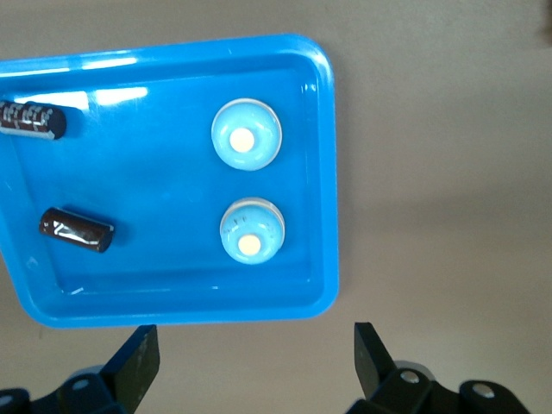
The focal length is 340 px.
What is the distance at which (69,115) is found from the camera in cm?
31.2

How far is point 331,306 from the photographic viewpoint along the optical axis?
372 millimetres

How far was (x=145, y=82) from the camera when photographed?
0.302 meters

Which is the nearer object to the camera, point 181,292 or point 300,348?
point 181,292

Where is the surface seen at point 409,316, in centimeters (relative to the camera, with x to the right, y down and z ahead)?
(14.8, 12.1, 37.3)

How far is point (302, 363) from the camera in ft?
1.309

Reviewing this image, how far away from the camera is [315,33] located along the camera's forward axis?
28.7 cm

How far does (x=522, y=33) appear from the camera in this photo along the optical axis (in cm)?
28.2

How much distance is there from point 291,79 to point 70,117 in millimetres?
211

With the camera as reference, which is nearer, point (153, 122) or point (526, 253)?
point (153, 122)

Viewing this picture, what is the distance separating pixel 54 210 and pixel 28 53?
144mm

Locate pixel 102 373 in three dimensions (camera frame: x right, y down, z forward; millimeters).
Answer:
(-61, 57, 114)

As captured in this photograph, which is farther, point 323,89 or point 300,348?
point 300,348

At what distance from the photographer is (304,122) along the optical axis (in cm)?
30.7

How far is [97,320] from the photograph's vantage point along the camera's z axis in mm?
356

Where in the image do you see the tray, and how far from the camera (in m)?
(155, 178), 0.330 m

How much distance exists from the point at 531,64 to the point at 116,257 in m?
0.441

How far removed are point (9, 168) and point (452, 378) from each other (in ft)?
1.757
